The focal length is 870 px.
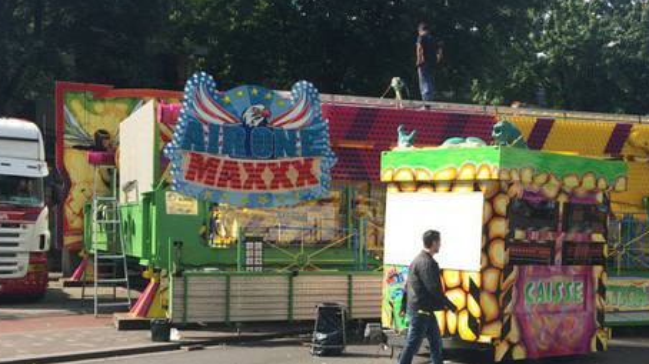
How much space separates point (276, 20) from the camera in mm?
27423

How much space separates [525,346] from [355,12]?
16958 millimetres

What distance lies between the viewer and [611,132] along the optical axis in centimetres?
1700

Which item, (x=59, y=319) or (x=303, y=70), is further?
(x=303, y=70)

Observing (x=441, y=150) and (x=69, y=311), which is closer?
(x=441, y=150)

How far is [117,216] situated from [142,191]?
7.66ft

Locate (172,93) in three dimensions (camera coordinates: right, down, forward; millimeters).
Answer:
(-3252, -1896, 18876)

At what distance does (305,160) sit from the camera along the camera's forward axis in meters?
14.9

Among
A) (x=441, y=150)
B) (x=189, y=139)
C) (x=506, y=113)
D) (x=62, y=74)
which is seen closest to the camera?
(x=441, y=150)

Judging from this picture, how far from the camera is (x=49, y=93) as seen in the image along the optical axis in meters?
29.1

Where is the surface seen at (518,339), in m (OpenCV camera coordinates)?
(2.45, 1.99, 10.86)

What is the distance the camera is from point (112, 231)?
1756cm

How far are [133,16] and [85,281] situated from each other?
406 inches

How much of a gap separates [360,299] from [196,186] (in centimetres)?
325

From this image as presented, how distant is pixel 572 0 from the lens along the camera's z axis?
3483 cm

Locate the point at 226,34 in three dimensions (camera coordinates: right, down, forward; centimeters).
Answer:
(-314, -474, 2836)

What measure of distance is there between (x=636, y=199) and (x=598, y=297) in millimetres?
6137

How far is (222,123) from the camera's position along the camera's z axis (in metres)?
14.2

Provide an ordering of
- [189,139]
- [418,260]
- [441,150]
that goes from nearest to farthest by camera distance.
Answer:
[418,260], [441,150], [189,139]

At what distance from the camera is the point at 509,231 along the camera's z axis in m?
10.9

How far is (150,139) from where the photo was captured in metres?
14.7

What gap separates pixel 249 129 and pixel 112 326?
4.06 metres

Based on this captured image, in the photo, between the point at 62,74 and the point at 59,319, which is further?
the point at 62,74
